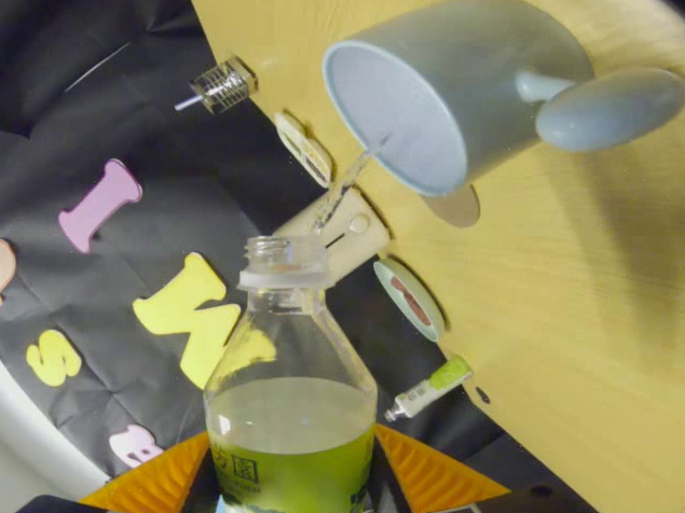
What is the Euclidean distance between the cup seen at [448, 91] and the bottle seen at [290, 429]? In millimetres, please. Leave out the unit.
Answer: 121
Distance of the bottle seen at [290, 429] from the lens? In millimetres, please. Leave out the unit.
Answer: 85
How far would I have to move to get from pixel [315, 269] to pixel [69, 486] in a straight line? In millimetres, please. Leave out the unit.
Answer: 2270
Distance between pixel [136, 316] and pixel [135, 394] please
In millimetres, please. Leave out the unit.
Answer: 328
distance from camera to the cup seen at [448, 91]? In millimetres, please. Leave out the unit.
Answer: 88
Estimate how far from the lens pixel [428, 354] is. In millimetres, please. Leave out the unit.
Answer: 883
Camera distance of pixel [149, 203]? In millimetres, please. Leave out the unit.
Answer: 778
